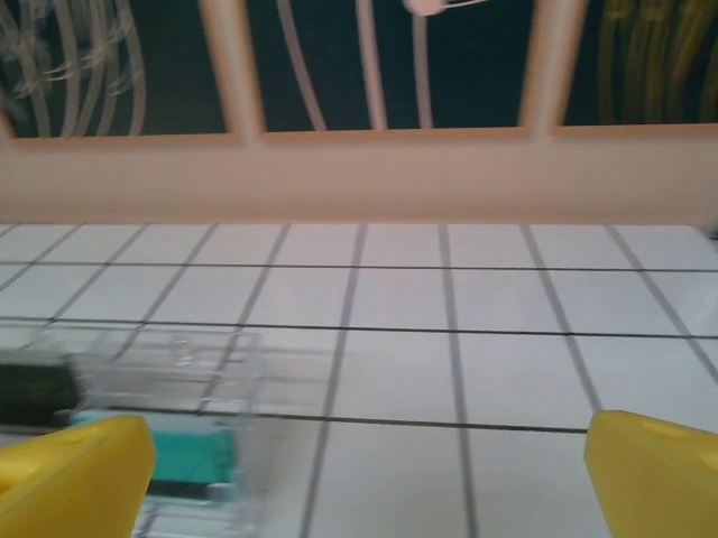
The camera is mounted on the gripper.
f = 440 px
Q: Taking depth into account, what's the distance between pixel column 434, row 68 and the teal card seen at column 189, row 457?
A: approximately 44.8 centimetres
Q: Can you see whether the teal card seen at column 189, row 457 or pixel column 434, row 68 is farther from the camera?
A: pixel column 434, row 68
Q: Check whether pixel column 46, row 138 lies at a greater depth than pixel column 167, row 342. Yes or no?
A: yes
